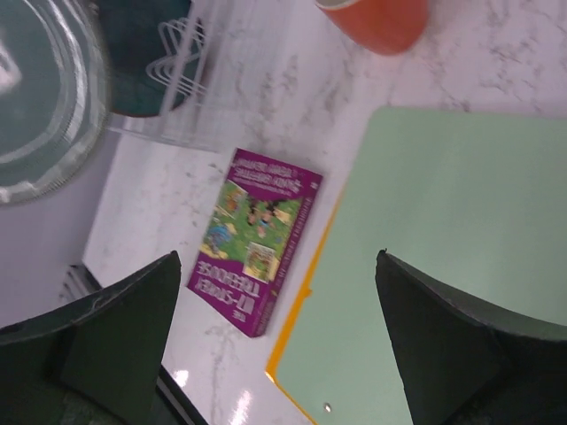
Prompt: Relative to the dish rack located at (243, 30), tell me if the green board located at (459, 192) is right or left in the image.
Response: right

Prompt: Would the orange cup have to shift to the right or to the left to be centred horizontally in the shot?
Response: left

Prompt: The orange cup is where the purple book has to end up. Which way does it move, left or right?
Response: right

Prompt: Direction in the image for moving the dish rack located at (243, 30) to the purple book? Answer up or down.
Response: down

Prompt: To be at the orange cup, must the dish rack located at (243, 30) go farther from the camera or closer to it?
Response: closer

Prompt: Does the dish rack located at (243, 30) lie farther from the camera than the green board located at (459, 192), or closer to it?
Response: farther

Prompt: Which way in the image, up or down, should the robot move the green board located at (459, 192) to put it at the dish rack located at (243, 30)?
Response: up

